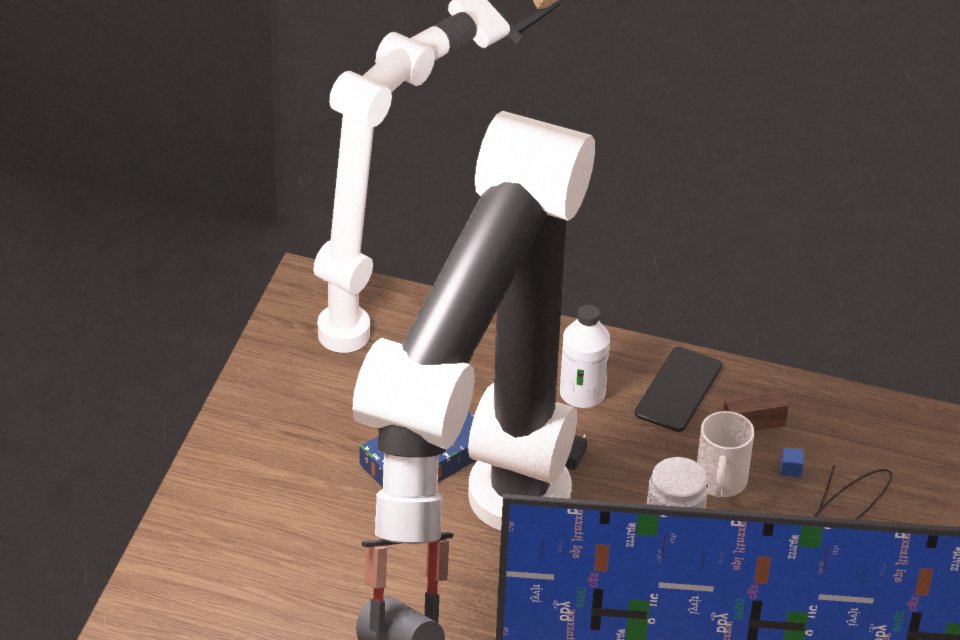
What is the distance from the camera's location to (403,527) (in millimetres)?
3304

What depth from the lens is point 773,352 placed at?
5.036m

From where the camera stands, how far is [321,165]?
5390mm

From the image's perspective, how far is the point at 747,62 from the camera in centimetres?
567.1

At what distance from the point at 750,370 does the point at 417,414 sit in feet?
2.735

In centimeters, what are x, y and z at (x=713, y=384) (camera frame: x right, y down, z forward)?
(33.8, 9.3, 393.5)

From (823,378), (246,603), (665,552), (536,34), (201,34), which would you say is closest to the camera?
(665,552)

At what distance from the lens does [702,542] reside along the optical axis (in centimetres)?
316.9

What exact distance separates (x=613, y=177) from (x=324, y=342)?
5.068 ft

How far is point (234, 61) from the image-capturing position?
5.013 metres

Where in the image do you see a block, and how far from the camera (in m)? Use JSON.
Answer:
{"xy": [761, 409], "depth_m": 3.840}

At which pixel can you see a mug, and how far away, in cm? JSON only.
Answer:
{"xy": [726, 452], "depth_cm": 371.2}

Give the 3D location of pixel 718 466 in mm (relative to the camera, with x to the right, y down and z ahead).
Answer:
(325, 199, 3705)

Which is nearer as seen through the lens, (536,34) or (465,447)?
(465,447)

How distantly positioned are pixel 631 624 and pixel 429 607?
0.266 meters

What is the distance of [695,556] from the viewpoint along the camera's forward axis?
125.45 inches

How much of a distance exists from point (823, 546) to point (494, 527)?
671 mm

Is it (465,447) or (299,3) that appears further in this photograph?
(299,3)

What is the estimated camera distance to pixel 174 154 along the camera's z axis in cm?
521.4
